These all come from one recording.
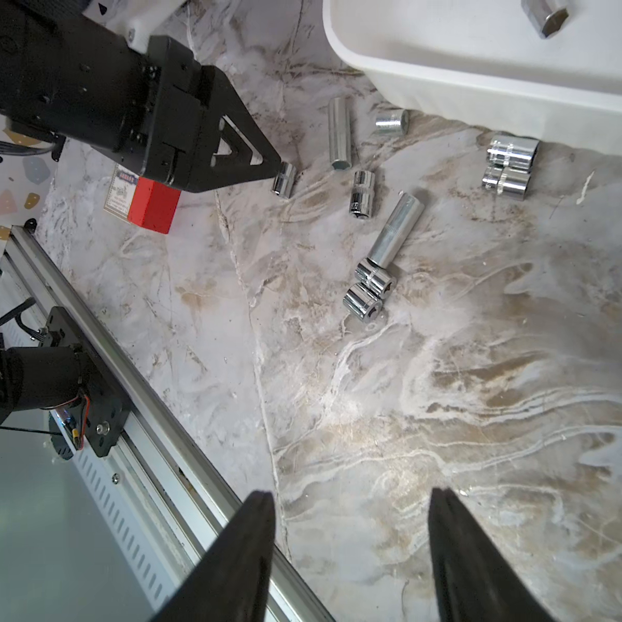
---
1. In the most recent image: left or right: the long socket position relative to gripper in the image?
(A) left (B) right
B
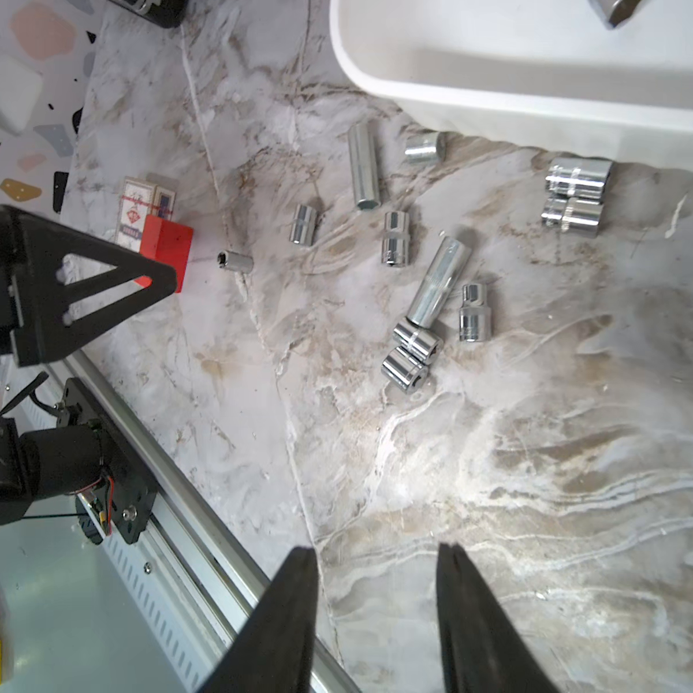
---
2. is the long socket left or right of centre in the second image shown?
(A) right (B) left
A
